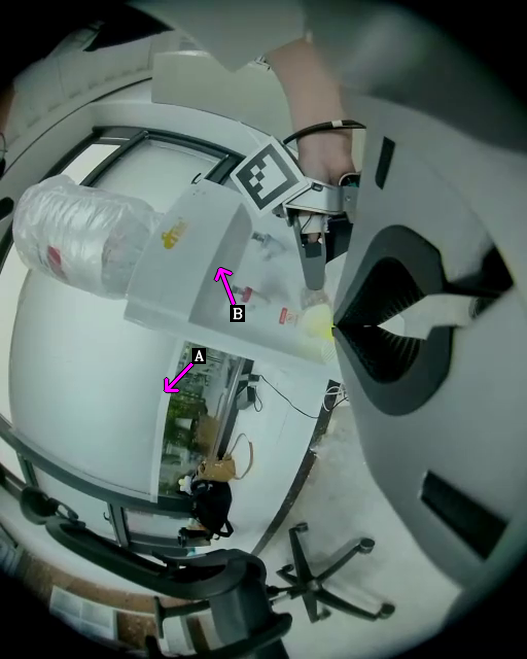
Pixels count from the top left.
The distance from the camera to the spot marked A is 739 millimetres.
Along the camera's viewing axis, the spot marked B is 266 millimetres out.
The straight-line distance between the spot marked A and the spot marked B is 791 millimetres.
